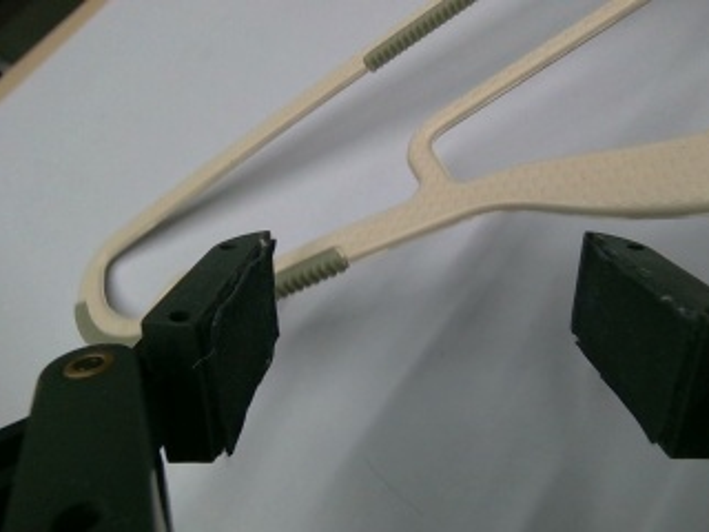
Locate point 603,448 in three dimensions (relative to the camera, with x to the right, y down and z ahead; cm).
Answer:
(5.5, 4.0, 10.0)

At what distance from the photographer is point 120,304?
7.25 inches

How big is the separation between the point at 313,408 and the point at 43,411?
76 mm

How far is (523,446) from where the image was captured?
0.351ft

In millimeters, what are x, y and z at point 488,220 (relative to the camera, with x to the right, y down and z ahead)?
(40, -13, 139)

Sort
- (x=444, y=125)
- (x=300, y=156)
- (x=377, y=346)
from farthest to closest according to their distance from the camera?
(x=300, y=156) > (x=444, y=125) > (x=377, y=346)

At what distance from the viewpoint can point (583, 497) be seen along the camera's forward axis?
9.8 centimetres

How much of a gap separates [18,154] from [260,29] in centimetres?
15.1

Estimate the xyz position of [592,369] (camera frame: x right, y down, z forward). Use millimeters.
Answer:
(56, 24, 107)

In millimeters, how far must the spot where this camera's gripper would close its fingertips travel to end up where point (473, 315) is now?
20

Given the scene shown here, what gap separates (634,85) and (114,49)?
0.941 ft

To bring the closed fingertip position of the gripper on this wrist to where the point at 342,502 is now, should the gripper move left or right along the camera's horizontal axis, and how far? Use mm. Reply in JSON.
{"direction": "left", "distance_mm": 23}

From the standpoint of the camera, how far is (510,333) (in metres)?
0.121

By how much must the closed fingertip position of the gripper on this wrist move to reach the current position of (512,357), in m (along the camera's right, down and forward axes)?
(0.020, 0.015, 0.005)

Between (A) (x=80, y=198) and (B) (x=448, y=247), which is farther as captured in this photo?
(A) (x=80, y=198)

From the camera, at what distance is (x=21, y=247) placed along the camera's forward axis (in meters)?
0.230

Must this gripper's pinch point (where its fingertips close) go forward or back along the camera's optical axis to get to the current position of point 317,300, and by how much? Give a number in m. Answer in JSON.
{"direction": "forward", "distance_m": 0.037}

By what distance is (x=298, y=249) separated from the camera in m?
0.157

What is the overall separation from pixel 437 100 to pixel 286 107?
0.065 metres

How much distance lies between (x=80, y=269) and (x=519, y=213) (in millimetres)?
173

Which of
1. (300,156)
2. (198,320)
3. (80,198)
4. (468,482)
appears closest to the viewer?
(198,320)

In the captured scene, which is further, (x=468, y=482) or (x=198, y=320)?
(x=468, y=482)

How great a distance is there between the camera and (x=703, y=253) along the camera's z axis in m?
0.110

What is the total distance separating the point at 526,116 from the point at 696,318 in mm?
102

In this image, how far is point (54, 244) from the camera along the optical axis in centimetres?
22.1

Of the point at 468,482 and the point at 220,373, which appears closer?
the point at 220,373

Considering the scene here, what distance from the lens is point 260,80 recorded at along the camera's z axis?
8.69 inches
